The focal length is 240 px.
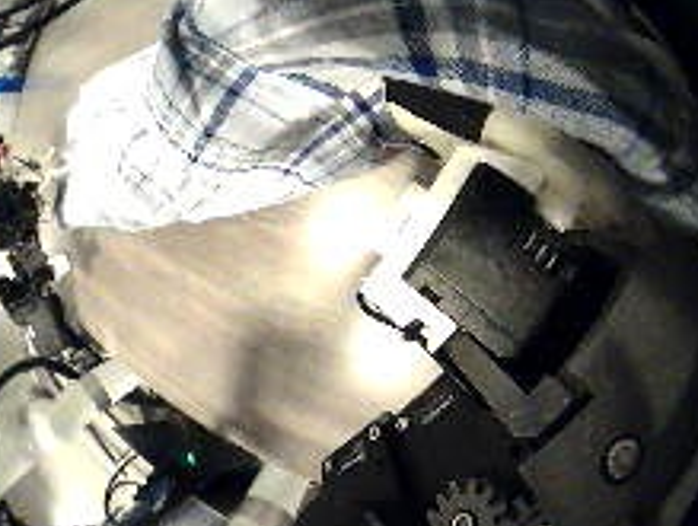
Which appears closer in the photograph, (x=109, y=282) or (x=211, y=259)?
(x=211, y=259)

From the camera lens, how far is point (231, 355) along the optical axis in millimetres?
223

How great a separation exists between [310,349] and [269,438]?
175 mm

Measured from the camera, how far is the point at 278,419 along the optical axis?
236mm

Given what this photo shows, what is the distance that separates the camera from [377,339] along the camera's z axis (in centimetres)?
18.5

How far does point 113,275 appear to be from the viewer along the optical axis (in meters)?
0.237

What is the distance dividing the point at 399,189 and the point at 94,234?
1.322 feet

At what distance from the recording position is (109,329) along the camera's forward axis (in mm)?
280

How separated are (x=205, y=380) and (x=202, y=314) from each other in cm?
10.6

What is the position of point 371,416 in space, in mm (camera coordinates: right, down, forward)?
(27, 146, 207)

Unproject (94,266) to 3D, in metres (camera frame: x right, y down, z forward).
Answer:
(-0.393, -0.008, 0.244)

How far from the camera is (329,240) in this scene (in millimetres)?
171

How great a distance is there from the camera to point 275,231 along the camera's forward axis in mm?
177

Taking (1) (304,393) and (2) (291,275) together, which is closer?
(2) (291,275)

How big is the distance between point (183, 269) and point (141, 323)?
5.77 inches

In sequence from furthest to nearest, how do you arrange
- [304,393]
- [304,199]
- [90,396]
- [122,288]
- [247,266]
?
[90,396] → [122,288] → [304,393] → [247,266] → [304,199]

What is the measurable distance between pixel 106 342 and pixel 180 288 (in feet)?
1.050

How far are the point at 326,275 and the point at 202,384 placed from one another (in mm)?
237

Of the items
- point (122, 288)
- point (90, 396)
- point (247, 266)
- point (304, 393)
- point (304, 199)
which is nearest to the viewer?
point (304, 199)

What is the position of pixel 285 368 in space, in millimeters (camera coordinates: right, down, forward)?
(-59, 101, 212)

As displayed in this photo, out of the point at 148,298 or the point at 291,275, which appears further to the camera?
the point at 148,298

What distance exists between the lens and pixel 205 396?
0.846 feet

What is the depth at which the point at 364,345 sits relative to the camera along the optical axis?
18.8 cm
